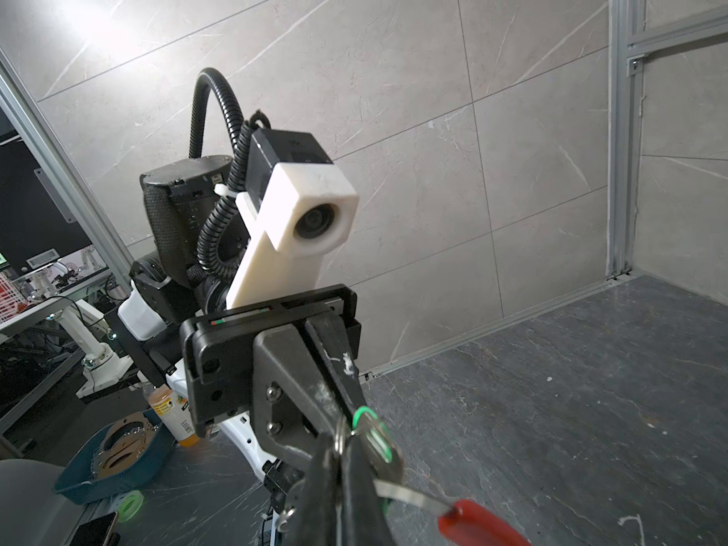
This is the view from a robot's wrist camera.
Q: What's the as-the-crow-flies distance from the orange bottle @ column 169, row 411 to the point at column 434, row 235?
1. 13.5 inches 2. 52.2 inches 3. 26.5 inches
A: 3
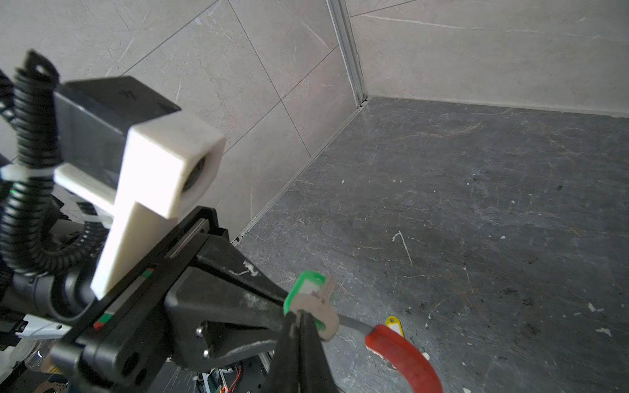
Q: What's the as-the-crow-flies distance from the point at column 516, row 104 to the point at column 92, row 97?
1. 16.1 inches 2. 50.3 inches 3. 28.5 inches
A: 3
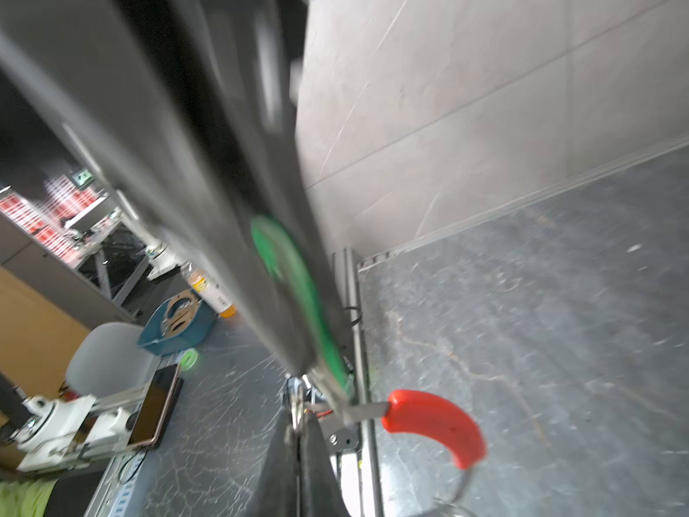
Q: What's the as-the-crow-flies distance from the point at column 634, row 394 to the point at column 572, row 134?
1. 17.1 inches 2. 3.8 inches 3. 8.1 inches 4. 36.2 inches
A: 1
